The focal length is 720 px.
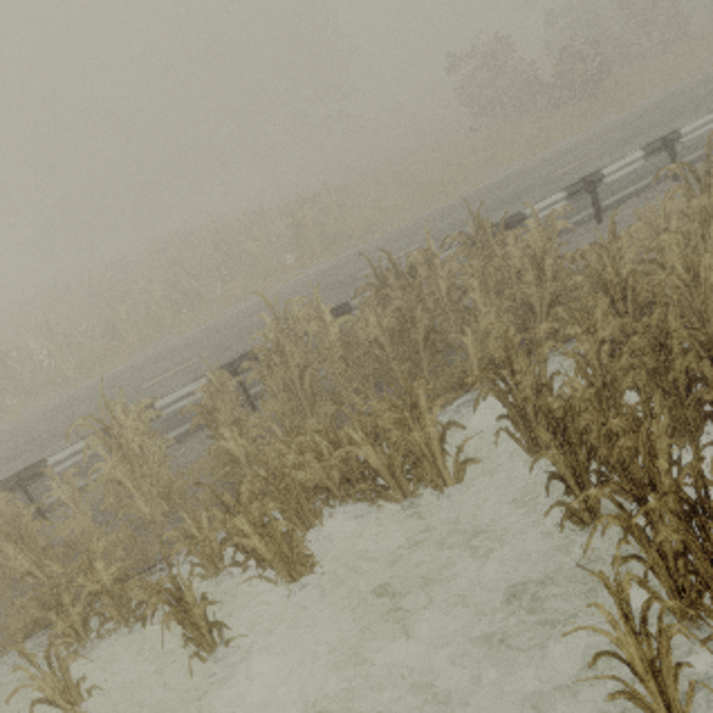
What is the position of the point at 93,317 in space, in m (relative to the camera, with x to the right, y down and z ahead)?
(-8.76, -1.13, 24.15)

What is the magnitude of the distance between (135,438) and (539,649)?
6.05 meters

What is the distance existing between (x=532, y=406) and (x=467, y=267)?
3.36 metres

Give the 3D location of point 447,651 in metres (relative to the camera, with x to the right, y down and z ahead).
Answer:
(0.88, 2.88, 6.60)

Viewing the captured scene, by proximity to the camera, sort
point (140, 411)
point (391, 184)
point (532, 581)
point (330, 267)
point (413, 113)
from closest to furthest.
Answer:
point (532, 581) < point (140, 411) < point (330, 267) < point (391, 184) < point (413, 113)

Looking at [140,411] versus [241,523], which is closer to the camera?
[241,523]

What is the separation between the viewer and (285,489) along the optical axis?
8.65 metres

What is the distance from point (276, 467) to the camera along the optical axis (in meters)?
8.61

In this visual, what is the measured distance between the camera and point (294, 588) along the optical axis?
7988mm

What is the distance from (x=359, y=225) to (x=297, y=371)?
13423 mm

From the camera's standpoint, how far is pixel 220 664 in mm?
7253

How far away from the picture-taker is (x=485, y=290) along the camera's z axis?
36.3 ft

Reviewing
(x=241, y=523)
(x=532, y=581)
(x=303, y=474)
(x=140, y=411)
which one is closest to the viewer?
(x=532, y=581)

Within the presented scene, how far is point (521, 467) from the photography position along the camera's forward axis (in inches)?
353

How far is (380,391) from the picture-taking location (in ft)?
38.1

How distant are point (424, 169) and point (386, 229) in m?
9.16

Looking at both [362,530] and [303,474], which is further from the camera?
[362,530]

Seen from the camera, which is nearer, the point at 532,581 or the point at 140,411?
the point at 532,581

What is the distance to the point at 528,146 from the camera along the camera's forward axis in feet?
85.7
